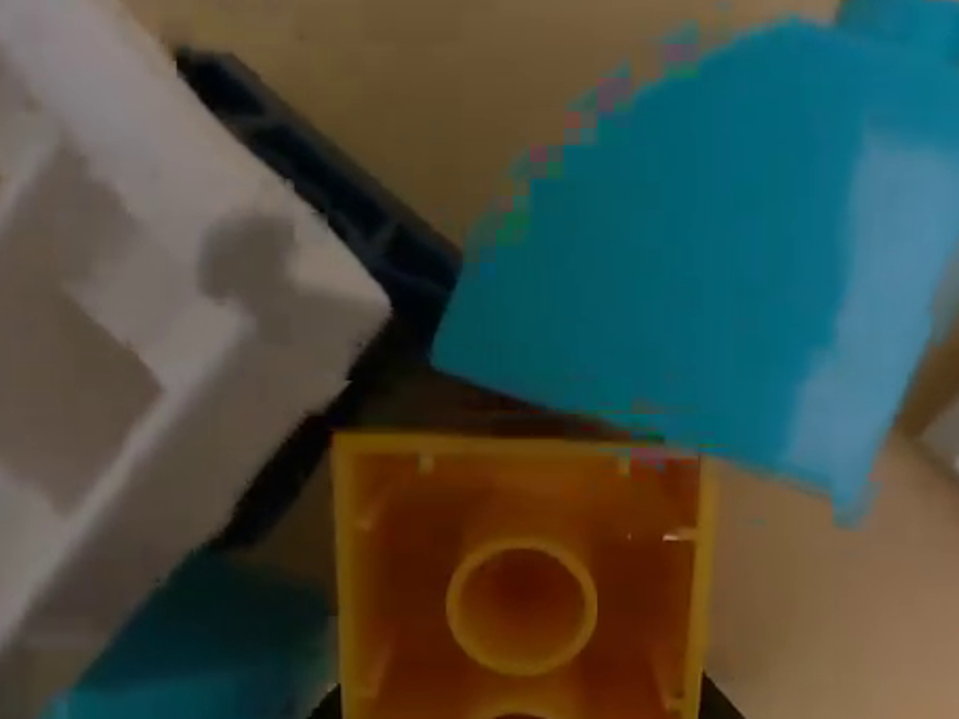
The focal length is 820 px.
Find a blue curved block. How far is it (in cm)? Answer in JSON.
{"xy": [737, 268], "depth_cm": 5.8}
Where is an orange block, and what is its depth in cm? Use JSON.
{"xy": [526, 581], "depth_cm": 7.9}
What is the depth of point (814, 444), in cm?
5.9
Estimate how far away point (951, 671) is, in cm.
9.9
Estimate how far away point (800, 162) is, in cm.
5.6
